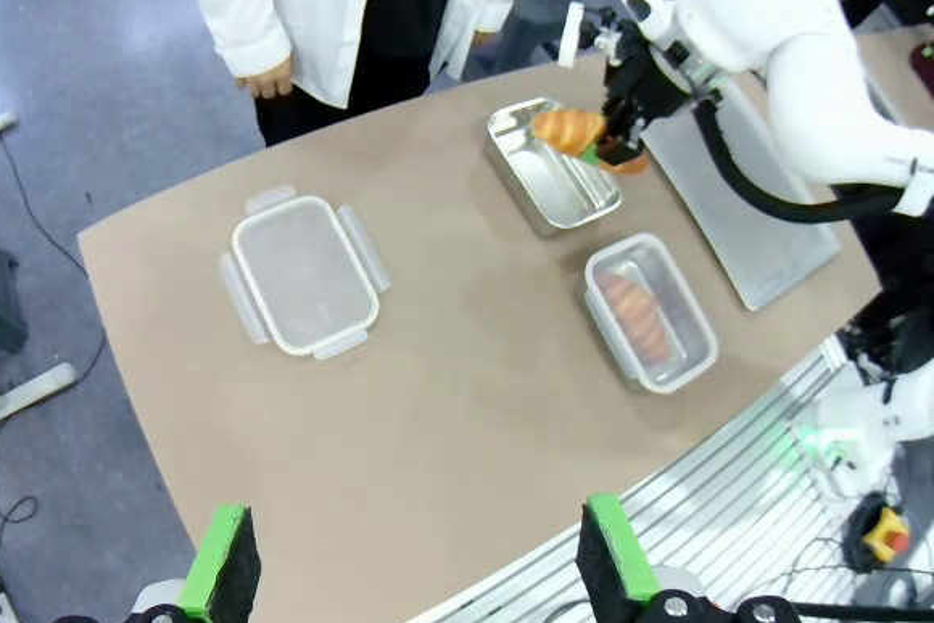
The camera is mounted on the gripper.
The lid at 309,284 is roughly 133 mm across.
The lid at 309,284 appears at a camera distance of 679 mm.
